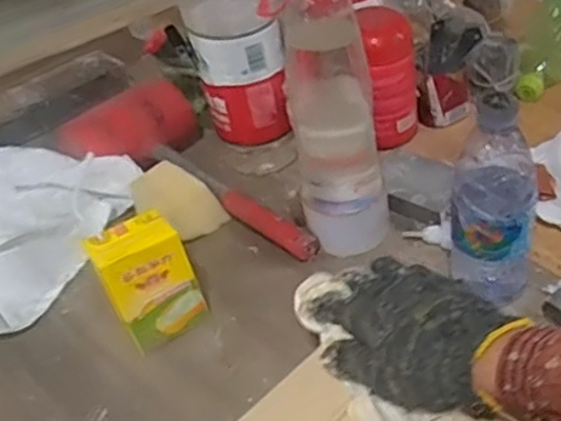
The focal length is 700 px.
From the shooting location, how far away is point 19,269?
71.3 cm

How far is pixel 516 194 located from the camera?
0.515 metres

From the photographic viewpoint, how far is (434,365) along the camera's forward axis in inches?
15.26

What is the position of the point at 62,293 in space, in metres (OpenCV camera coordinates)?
(-0.193, 0.078, 0.696)

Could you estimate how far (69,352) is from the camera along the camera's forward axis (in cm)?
64.6

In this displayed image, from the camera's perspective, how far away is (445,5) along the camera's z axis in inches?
34.37

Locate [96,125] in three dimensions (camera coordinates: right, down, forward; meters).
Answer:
(-0.177, -0.083, 0.769)

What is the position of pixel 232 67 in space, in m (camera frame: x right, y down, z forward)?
(-0.041, -0.135, 0.704)

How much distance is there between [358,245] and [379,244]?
0.022 meters

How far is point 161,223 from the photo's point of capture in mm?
599

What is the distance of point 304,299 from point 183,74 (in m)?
0.419

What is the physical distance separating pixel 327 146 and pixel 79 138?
0.937 ft

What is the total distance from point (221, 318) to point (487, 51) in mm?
435

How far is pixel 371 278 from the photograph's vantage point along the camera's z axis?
0.495 m

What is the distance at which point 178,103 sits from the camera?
82.4 centimetres

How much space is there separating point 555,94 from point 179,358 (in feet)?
1.767

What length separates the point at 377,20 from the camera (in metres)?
0.729
